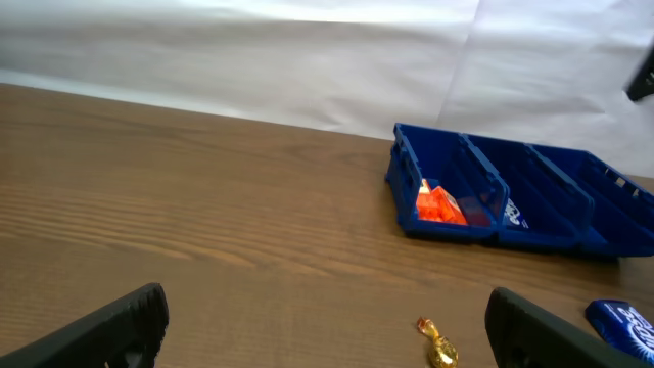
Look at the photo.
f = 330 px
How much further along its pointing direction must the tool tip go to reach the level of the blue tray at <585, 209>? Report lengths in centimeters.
Roughly 25.8 cm ahead of the tips.
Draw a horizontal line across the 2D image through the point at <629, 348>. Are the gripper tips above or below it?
The gripper tips appear above the point at <629, 348> in the 2D image.
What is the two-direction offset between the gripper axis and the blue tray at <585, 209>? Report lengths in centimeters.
Move 27.5 cm to the right and 11.1 cm down.
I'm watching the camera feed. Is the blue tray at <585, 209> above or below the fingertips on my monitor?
In the picture, the blue tray at <585, 209> is above the fingertips.
